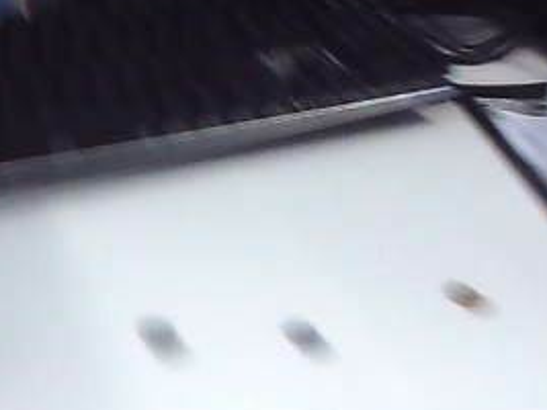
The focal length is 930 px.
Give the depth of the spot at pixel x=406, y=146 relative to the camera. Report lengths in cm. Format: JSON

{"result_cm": 64.2}

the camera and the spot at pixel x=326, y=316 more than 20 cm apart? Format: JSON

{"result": true}

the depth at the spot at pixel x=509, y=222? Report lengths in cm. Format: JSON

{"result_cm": 58.1}

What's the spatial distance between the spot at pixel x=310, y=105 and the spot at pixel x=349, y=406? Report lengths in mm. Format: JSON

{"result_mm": 232}

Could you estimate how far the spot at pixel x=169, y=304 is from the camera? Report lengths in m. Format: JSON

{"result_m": 0.451}

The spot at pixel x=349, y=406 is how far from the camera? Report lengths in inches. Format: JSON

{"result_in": 16.3}

